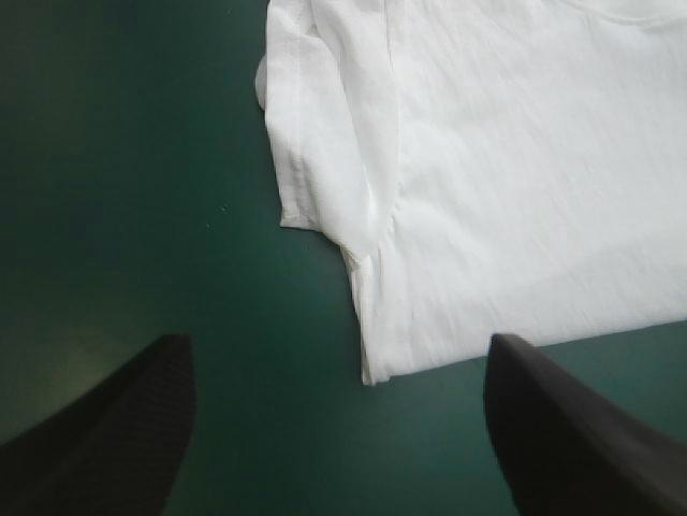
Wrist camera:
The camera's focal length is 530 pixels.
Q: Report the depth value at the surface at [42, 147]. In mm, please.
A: The photo places the surface at [42, 147] at a depth of 335 mm.
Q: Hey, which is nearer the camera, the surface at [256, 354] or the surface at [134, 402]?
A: Out of the surface at [256, 354] and the surface at [134, 402], closest to the camera is the surface at [134, 402].
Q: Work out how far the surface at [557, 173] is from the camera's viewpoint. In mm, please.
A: The distance from the camera to the surface at [557, 173] comes out to 336 mm.
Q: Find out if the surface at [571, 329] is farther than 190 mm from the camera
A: yes
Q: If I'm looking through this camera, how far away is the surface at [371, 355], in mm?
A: The distance between the lens and the surface at [371, 355] is 316 mm.
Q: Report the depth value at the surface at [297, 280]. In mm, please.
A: The distance from the camera to the surface at [297, 280] comes out to 325 mm.
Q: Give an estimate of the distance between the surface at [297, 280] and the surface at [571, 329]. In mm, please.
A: A straight line from the surface at [297, 280] to the surface at [571, 329] would be 168 mm long.
